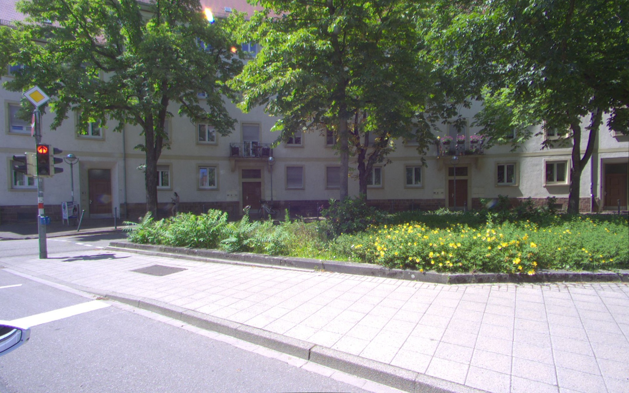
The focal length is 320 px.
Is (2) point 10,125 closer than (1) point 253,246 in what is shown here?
No

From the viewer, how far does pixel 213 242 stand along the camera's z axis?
8398 mm

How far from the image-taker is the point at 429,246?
530cm

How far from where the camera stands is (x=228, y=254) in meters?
7.33

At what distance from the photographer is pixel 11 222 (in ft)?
57.8

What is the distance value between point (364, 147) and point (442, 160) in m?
6.54

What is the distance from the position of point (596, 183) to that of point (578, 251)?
21.6 m

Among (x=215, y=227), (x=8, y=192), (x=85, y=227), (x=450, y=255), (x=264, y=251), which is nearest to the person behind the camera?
(x=450, y=255)

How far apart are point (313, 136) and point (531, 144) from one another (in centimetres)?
1534

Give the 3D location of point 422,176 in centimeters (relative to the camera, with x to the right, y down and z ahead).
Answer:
(807, -188, 2423)

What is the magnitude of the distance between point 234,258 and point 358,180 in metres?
18.2

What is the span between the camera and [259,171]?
23.8m

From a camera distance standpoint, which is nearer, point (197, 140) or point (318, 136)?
point (197, 140)

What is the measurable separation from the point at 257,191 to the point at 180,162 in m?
5.60

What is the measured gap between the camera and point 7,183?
1769 cm

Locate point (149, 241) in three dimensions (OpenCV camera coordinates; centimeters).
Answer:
(-488, 110, 949)

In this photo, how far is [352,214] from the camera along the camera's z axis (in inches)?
306

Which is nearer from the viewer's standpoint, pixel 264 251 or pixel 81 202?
pixel 264 251

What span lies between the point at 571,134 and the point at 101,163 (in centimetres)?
3063

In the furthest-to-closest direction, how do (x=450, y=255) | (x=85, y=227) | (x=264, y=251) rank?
(x=85, y=227) > (x=264, y=251) > (x=450, y=255)

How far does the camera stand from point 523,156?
73.8 ft

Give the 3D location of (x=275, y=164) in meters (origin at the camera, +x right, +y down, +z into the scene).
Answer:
(-2.92, -2.72, 23.70)

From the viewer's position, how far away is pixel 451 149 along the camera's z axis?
23865 mm
